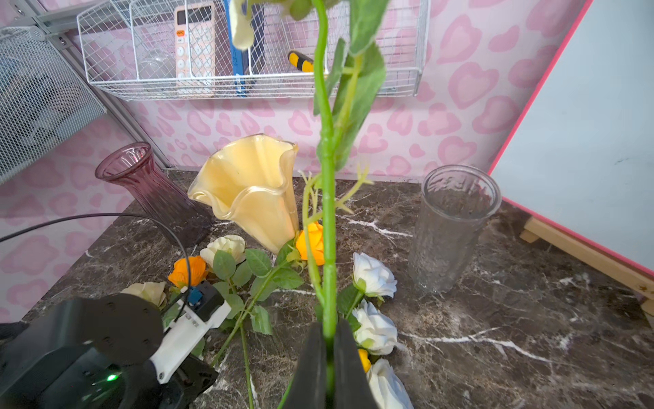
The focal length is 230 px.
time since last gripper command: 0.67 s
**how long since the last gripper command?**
0.67 s

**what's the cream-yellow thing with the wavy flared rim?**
a vase

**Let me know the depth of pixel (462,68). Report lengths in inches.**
15.4 inches.

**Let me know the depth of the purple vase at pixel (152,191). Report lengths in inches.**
17.3 inches.

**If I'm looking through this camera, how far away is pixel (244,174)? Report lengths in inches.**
14.5 inches.

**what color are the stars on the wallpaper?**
They're hearts, not stars, and they're pink.

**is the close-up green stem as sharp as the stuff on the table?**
No, the stem close to the camera is softer and blurrier than the tabletop items.

